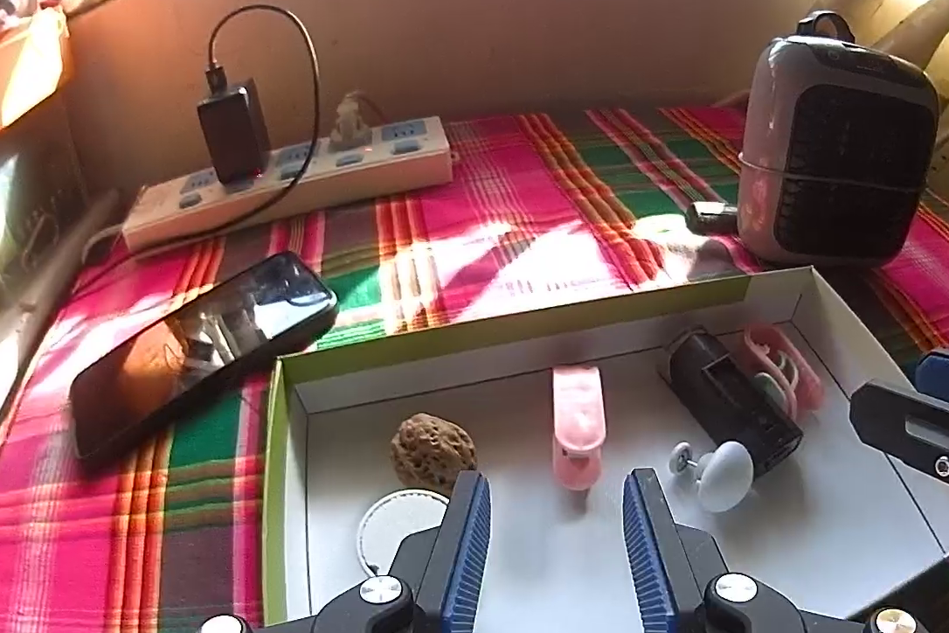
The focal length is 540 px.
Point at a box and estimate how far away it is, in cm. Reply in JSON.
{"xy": [838, 525], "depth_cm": 17.9}
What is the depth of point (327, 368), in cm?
19.8
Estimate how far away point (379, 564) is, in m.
0.137
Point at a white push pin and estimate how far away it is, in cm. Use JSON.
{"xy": [721, 474], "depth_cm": 17.2}
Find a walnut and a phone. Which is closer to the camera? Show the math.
Walnut: pixel (430, 450), depth ≈ 17.1 cm
Phone: pixel (265, 312), depth ≈ 24.5 cm
Compare the depths: 17.1 < 24.5
Closer: walnut
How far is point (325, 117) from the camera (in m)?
0.438
